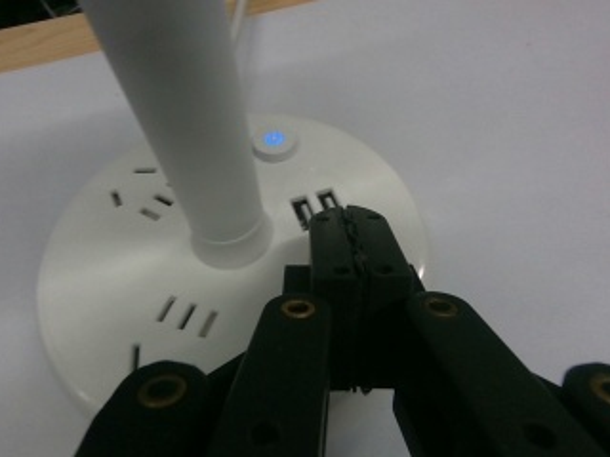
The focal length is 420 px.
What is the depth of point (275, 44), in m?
0.238
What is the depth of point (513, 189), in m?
0.170
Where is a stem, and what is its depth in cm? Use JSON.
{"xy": [189, 115], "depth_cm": 7.8}
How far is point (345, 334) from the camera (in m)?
0.078
